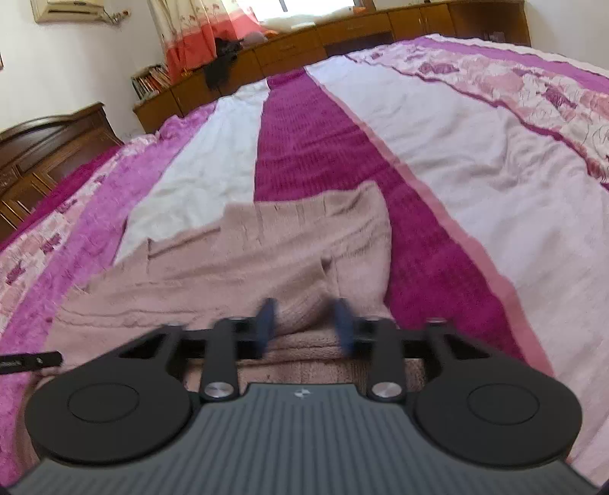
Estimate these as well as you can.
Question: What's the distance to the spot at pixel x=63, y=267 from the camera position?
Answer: 0.446 metres, roughly.

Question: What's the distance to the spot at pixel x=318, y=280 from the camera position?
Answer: 0.172 metres, roughly.

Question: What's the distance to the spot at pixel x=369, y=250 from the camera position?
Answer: 0.212 metres, roughly.

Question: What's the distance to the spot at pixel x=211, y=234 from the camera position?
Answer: 0.344 metres, roughly.

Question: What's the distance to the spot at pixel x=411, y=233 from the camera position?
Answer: 0.215 metres, roughly.

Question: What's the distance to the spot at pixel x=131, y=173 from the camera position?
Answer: 0.845 metres, roughly.

